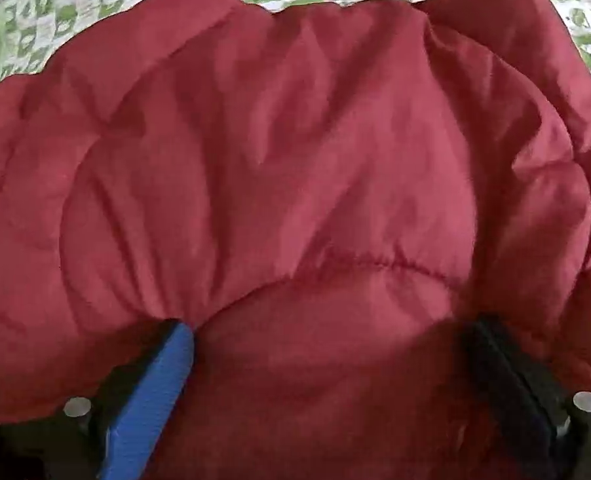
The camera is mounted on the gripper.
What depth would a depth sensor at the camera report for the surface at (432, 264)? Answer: About 0.109 m.
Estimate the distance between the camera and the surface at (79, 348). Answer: About 0.114 m.
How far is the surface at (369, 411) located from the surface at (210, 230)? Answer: About 0.067 m.
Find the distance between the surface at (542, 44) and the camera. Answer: About 0.113 m.
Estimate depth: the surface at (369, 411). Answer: About 0.093 m.
